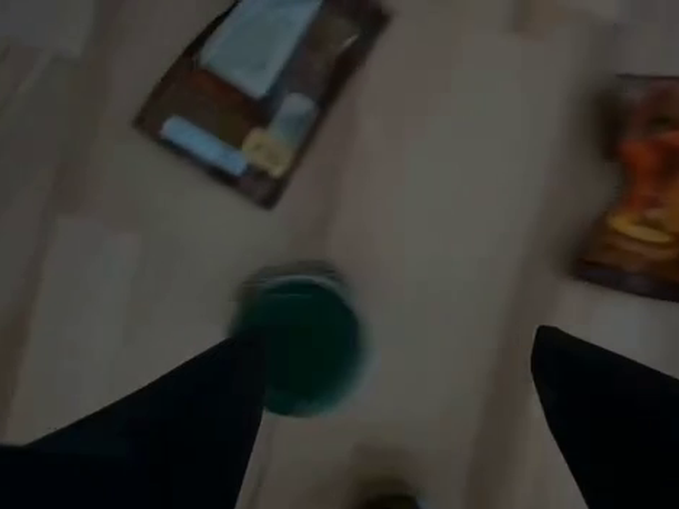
vertical gripper jog to the brown packet seen at (244, 94) in wrist frame	5.2 cm up
the brown packet seen at (244, 94) sideways distance from gripper	6.9 cm to the left
forward distance from fingertips along the gripper's axis to the brown packet seen at (244, 94)	15.4 cm
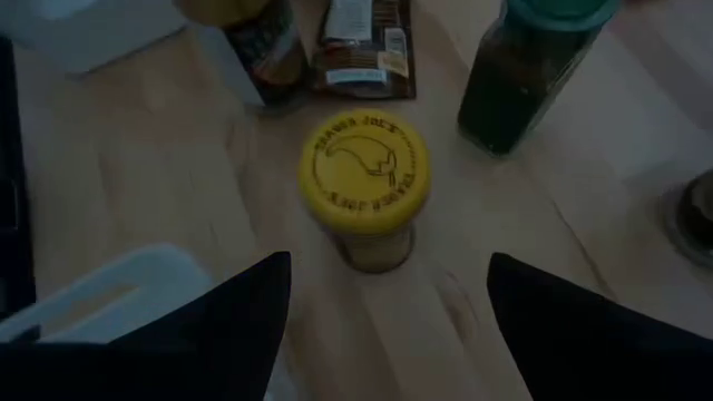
vertical gripper jog to the lid seen at (364, 170) in wrist frame	2.1 cm up
the lid seen at (364, 170) sideways distance from gripper	0.9 cm to the left
forward distance from fingertips along the gripper's axis to the lid seen at (364, 170)	2.8 cm
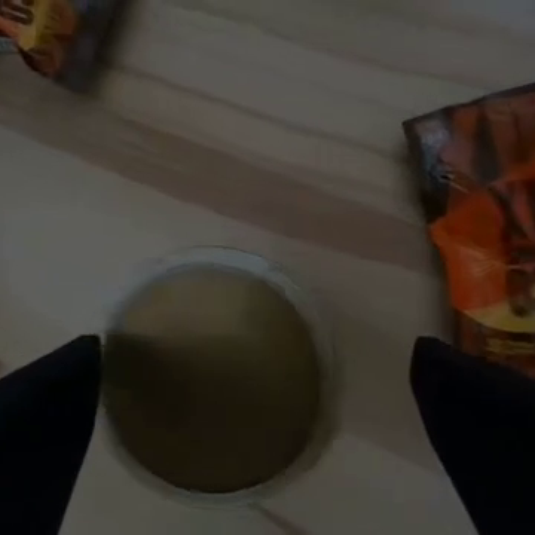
vertical gripper jog to the orange-and-brown taco packet seen at (516, 150) in wrist frame	3.4 cm up
the orange-and-brown taco packet seen at (516, 150) sideways distance from gripper	10.4 cm to the right
forward distance from fingertips along the gripper's axis to the orange-and-brown taco packet seen at (516, 150)	9.4 cm
